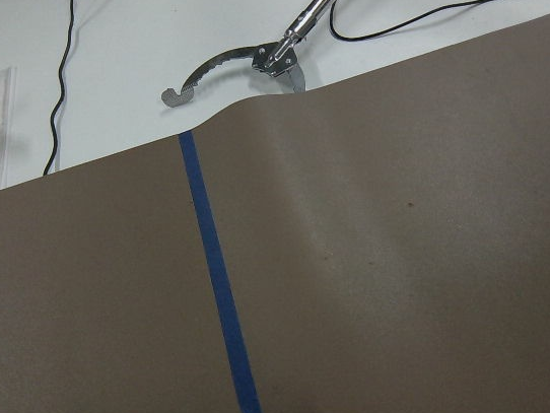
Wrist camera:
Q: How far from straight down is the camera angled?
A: about 34 deg
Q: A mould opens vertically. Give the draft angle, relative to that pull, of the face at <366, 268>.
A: about 89 deg
